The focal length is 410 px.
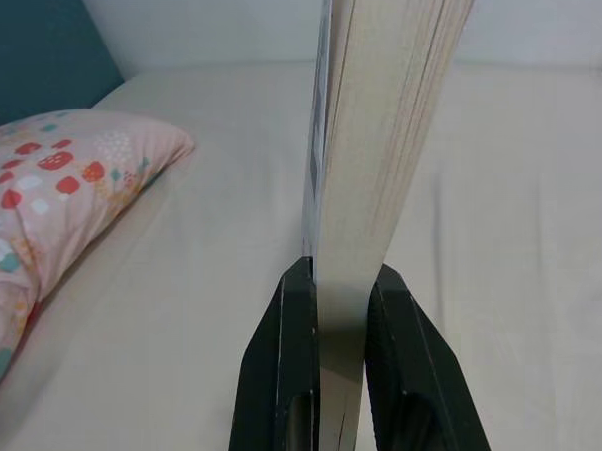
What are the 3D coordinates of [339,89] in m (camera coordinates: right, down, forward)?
(0.006, -0.023, 0.068)

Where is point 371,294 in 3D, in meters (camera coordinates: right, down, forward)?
(0.015, 0.014, 0.085)

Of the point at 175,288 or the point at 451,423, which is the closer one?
the point at 451,423

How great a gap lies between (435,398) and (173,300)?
0.476 meters

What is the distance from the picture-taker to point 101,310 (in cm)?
51.5

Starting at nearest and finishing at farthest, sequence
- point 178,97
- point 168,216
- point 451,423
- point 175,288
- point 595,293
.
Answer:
point 451,423 < point 595,293 < point 175,288 < point 168,216 < point 178,97

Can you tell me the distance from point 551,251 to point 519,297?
0.261 ft

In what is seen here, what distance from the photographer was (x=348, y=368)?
93 millimetres

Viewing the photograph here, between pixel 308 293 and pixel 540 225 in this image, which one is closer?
pixel 308 293

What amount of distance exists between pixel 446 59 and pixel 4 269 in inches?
22.32

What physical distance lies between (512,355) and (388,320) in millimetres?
358

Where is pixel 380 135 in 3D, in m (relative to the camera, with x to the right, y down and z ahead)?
(0.014, -0.016, 0.071)

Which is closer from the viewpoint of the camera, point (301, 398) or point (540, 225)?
point (301, 398)

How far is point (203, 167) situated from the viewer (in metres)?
0.696

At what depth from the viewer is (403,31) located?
0.211ft

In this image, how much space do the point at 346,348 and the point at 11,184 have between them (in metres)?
0.603

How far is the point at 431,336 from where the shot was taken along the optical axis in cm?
7.4

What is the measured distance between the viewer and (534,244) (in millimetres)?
458

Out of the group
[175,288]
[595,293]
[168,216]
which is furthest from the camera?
[168,216]

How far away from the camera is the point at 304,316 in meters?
0.075

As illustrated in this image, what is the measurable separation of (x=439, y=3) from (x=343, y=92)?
0.064 feet

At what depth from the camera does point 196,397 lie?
1.334 feet

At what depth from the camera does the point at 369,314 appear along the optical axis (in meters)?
0.085
